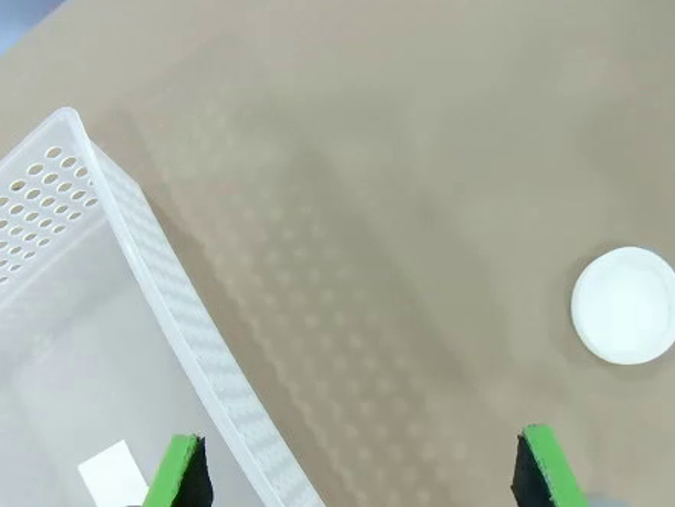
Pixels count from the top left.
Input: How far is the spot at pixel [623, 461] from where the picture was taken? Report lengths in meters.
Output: 0.222 m
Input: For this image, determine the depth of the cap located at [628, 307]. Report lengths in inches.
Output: 9.0 in
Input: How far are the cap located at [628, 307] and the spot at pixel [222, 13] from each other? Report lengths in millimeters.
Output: 266 mm
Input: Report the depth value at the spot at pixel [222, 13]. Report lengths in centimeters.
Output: 29.6 cm
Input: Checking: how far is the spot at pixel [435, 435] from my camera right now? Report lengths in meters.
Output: 0.238 m
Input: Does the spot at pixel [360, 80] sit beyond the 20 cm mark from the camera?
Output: Yes
